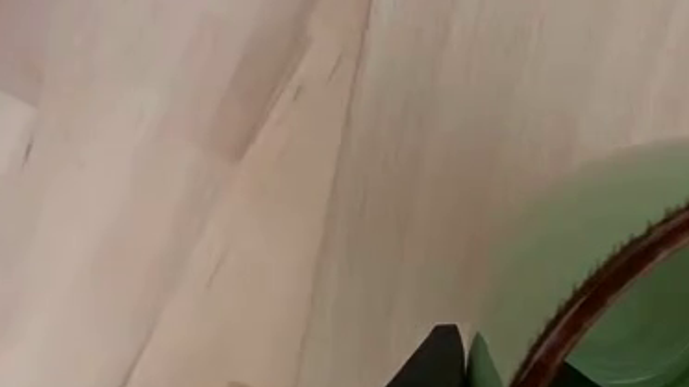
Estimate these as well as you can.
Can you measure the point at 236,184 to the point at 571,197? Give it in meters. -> 0.190 meters or so.
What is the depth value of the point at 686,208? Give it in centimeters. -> The point at 686,208 sits about 6.6 centimeters away.
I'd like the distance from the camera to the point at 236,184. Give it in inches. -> Roughly 12.4 inches from the viewpoint.
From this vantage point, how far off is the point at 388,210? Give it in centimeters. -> Roughly 17.2 centimeters from the viewpoint.
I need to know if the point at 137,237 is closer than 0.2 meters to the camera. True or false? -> false
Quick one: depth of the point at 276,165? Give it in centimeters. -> Its depth is about 31.5 centimeters.
